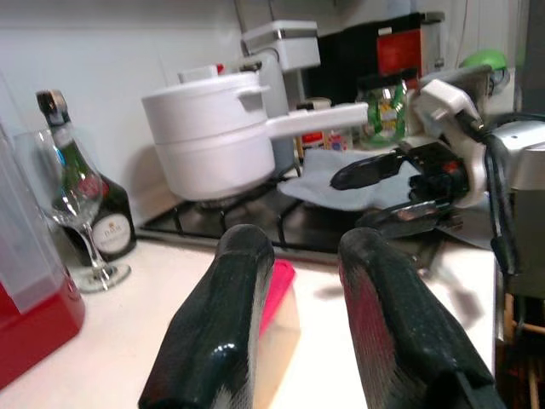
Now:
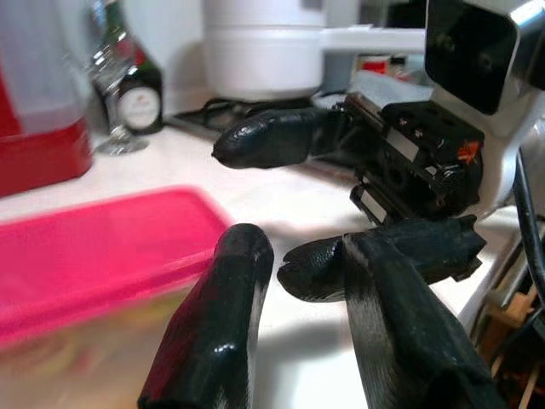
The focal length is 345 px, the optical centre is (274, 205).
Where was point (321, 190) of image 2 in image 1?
[320, 283]
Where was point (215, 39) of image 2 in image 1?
[172, 153]
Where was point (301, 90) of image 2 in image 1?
[261, 178]
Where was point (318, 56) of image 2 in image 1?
[269, 145]
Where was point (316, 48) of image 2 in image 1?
[265, 139]
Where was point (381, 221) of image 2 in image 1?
hidden
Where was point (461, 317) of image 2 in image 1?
hidden
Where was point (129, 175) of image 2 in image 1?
[128, 314]
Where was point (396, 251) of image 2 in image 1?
on the gripper
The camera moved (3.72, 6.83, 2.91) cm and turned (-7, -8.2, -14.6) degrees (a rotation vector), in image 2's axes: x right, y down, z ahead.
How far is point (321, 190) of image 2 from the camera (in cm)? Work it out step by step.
Match in image 1: (320, 283)
Lens distortion: small
Corrected for the turn = (320, 283) rotated by (7, 8.2, 14.6) degrees = (353, 257)
Shift in y = 257 − 190 = 67 px
Pixels from centre = 257 − 205 = 52 px
Depth = (focal length × move down − pixels from centre × move ahead) ÷ shift = (345 × 6.83 − 52 × 2.91) ÷ 67 = (2356.35 − 151.32) ÷ 67 = 2205.03 ÷ 67 = 32.9 cm
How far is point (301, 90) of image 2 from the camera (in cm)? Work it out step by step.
Match in image 1: (261, 178)
Lens distortion: small
Corrected for the turn = (261, 178) rotated by (7, 8.2, 14.6) degrees = (323, 139)
Shift in y = 139 − 90 = 49 px
Pixels from centre = 139 − 205 = -66 px
Depth = (focal length × move down − pixels from centre × move ahead) ÷ shift = (345 × 6.83 − (-66) × 2.91) ÷ 49 = (2356.35 − (-192.06)) ÷ 49 = 2548.41 ÷ 49 = 52.0 cm
